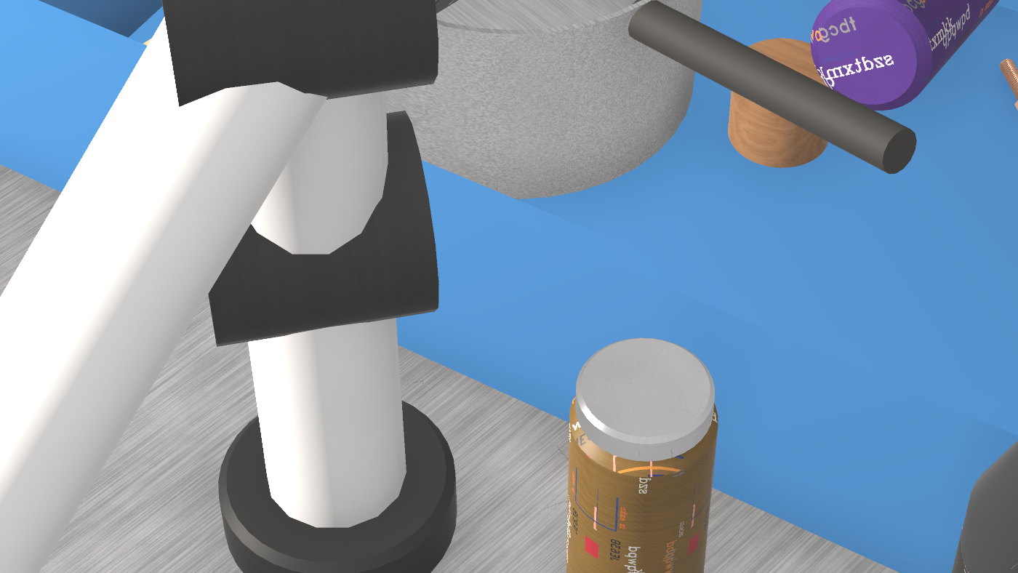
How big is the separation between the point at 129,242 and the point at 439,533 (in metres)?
0.283

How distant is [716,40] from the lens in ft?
3.429

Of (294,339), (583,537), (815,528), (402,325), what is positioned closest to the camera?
(294,339)

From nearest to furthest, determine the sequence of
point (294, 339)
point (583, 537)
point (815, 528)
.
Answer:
point (294, 339) < point (583, 537) < point (815, 528)

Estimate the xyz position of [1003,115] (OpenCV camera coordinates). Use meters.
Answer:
(0.266, -0.092, 1.190)

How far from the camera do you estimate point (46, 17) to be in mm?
1071

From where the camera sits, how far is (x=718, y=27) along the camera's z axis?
1.241m

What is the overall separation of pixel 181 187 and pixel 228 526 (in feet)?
0.902

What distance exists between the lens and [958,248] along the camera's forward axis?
1.123 metres

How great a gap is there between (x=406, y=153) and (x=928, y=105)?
0.444m

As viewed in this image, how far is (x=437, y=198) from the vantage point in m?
0.991

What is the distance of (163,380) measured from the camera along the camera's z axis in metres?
1.071

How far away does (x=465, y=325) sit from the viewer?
3.425 feet

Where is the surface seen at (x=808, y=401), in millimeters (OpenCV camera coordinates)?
(128, 49, 946)

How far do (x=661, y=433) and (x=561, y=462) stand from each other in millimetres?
167

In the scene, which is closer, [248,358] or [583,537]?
[583,537]

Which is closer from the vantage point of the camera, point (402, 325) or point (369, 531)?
point (369, 531)

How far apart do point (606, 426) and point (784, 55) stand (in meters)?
0.350

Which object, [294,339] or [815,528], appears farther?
[815,528]

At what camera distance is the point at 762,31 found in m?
1.238

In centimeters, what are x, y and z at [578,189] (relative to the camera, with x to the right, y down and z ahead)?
(3.6, -5.1, 115.2)

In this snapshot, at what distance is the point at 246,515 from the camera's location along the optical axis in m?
0.971

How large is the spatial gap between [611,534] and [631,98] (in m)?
0.286
